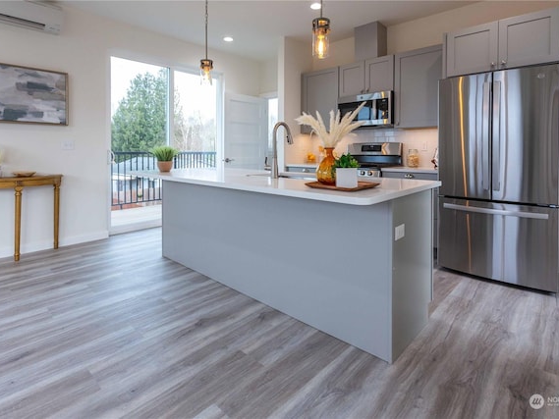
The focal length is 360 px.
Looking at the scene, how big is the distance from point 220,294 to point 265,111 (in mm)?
4505

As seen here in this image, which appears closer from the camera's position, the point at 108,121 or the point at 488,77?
the point at 488,77

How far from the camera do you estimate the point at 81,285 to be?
10.2 ft

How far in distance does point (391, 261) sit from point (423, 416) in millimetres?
713

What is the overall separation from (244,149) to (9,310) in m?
4.33

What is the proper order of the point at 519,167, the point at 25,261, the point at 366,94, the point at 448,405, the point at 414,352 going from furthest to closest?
the point at 366,94
the point at 25,261
the point at 519,167
the point at 414,352
the point at 448,405

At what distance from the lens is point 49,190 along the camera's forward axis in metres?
4.32

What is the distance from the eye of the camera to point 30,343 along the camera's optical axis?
2.15m

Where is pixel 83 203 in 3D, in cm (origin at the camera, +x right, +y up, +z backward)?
(-250, 8, -459)

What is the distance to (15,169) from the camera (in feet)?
13.2

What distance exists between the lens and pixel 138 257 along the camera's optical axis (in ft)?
12.8

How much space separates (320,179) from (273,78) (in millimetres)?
4785

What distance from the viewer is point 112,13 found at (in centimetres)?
442

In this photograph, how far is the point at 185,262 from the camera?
3.59 m

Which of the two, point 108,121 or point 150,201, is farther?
point 150,201

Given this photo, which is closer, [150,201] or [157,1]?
[157,1]

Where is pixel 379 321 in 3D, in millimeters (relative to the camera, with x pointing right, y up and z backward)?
(554, -619, -1956)

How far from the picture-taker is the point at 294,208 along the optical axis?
2.39 meters

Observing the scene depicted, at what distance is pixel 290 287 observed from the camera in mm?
2489

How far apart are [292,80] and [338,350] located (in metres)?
4.24

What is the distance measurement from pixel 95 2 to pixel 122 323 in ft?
12.1

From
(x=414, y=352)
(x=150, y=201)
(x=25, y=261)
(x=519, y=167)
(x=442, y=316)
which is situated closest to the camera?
(x=414, y=352)

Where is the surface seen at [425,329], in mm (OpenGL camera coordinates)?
(952, -779, -2293)
